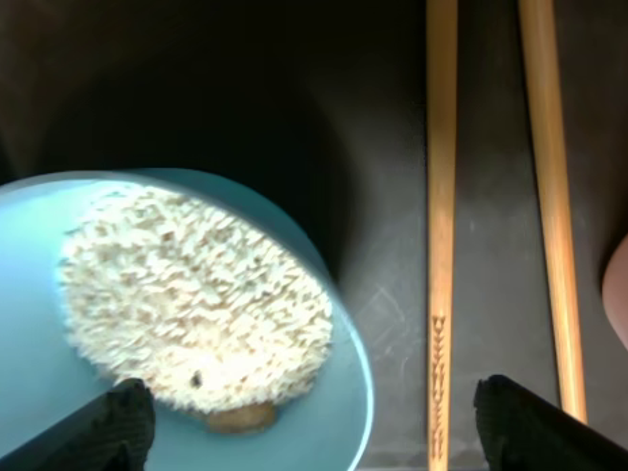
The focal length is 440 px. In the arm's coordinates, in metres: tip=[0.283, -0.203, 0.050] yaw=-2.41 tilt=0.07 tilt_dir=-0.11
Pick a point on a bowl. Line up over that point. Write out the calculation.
Bowl: at (4, 379)
Spot straight below the gripper: (315, 290)
Gap right in the picture ≈ -0.089 m
Gap up in the picture ≈ -0.018 m
Picture right, in the arm's axes = (cos(yaw), sin(yaw)) = (cos(-2.41), sin(-2.41)) = (-0.744, -0.668)
Picture up, in the arm's axes = (-sin(yaw), cos(yaw)) = (0.668, -0.744)
Move = gap right · picture right + gap up · picture up = -0.089 · (-0.744, -0.668) + (-0.018) · (0.668, -0.744) = (0.054, 0.073) m
Target = tip + move = (0.283, -0.203) + (0.054, 0.073) = (0.337, -0.130) m
Length of the move = √(0.054² + 0.073²) = 0.091 m
Lined up to begin with (within 0.02 m)? 0.091 ≥ 0.02, so no
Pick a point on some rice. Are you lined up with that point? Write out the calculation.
Rice: at (196, 305)
Spot straight below the gripper: (315, 290)
Gap right in the picture ≈ -0.039 m
Gap up in the picture ≈ -0.007 m
Picture right, in the arm's axes = (cos(yaw), sin(yaw)) = (cos(-2.41), sin(-2.41)) = (-0.744, -0.668)
Picture up, in the arm's axes = (-sin(yaw), cos(yaw)) = (0.668, -0.744)
Move = gap right · picture right + gap up · picture up = -0.039 · (-0.744, -0.668) + (-0.007) · (0.668, -0.744) = (0.024, 0.031) m
Target = tip + move = (0.283, -0.203) + (0.024, 0.031) = (0.307, -0.172) m
Length of the move = √(0.024² + 0.031²) = 0.039 m
Lined up (within 0.02 m)? 0.039 ≥ 0.02, so no
